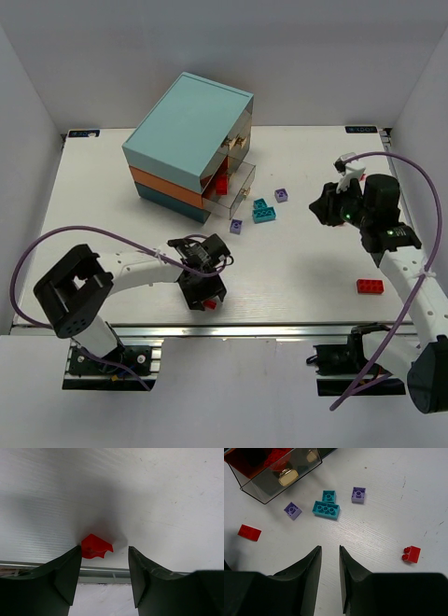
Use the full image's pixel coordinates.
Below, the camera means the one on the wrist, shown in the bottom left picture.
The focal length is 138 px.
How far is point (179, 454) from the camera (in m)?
0.095
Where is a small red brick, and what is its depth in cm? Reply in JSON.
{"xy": [95, 547], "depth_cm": 13.5}
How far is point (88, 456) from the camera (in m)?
0.086
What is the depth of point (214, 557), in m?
0.230
